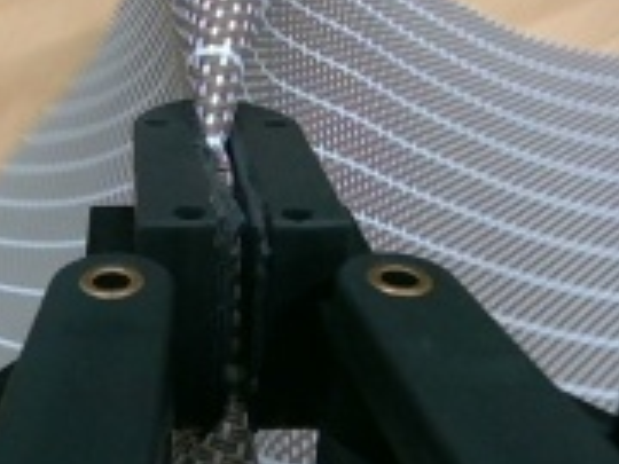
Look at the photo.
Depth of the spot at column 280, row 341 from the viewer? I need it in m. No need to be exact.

0.09 m

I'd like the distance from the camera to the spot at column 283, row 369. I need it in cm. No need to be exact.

9 cm

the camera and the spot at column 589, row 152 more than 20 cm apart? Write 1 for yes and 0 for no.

1

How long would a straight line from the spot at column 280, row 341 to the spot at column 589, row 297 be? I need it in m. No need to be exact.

0.16 m

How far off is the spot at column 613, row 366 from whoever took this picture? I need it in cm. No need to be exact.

21 cm

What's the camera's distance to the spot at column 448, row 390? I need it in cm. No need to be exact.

7 cm

